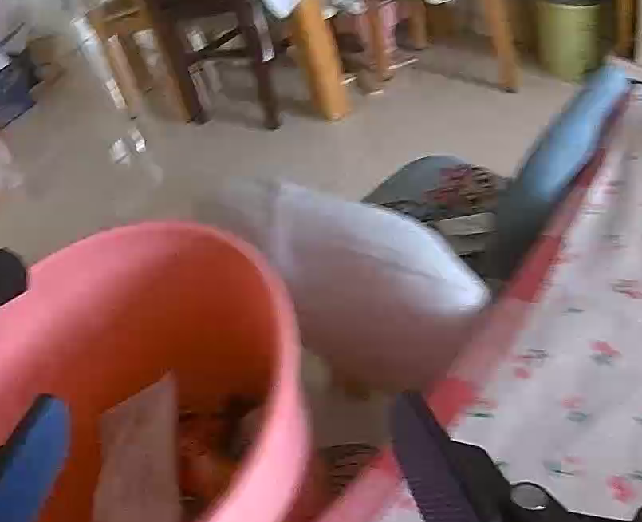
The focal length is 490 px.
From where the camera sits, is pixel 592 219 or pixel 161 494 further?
pixel 592 219

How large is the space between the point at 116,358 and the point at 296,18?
112.0cm

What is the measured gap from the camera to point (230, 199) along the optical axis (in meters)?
0.348

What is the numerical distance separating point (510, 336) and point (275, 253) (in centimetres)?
16.2

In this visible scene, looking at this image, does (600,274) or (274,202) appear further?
(274,202)

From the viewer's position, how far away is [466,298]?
0.256 m

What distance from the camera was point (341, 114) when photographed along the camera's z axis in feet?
4.497

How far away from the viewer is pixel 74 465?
27.7cm

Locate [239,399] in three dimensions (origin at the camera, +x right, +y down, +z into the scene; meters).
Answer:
(-0.054, 0.095, 0.326)

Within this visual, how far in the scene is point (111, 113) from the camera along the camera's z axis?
6.382 feet

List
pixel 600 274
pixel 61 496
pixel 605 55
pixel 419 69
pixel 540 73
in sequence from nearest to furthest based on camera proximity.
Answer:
1. pixel 600 274
2. pixel 61 496
3. pixel 605 55
4. pixel 540 73
5. pixel 419 69

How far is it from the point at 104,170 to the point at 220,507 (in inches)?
64.15

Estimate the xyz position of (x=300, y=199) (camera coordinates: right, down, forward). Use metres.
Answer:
(-0.013, -0.038, 0.310)

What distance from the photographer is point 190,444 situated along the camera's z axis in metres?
0.297

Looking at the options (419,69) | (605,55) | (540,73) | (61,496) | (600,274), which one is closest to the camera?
(600,274)

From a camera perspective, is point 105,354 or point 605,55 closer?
point 105,354

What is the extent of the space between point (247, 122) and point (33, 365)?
1.325m

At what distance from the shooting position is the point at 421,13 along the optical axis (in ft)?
5.155

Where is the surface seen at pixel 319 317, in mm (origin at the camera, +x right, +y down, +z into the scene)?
(-1, 37, 323)

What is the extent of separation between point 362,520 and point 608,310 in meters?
0.158

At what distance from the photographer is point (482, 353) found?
22.4 centimetres

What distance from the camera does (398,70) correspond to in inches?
59.92

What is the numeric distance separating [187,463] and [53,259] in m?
0.151
